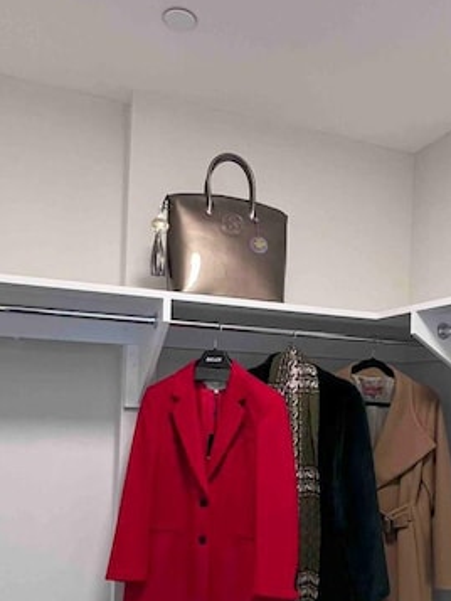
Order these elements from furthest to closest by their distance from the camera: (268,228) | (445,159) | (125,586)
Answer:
(445,159) → (268,228) → (125,586)

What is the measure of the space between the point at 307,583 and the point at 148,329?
0.85m

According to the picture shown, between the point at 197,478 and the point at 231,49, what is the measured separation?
1180 millimetres

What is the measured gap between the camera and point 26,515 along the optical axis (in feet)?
5.44

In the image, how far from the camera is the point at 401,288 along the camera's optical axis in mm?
2086

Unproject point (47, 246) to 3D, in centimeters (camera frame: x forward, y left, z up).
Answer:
(184, 54, 14)

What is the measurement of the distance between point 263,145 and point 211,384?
858mm

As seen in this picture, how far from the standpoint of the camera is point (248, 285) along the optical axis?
164 centimetres

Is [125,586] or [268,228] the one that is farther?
[268,228]

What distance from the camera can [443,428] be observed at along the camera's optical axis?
168 cm

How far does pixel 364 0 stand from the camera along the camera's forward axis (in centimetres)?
147

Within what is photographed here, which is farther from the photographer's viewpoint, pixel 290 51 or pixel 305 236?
pixel 305 236

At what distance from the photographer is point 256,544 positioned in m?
1.35

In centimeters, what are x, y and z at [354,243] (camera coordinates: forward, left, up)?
(205, -48, 18)

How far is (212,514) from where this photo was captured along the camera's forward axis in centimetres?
146

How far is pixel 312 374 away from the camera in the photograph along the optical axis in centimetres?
160

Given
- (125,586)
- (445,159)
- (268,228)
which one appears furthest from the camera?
(445,159)

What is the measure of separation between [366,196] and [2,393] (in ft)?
4.64

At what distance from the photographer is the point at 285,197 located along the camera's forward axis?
1.98 meters

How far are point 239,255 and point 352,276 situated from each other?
560mm

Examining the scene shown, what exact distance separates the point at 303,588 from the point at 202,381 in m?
0.65

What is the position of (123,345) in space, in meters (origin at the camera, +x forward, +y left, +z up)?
(1.69, 0.30, -0.16)

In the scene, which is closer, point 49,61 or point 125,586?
point 125,586
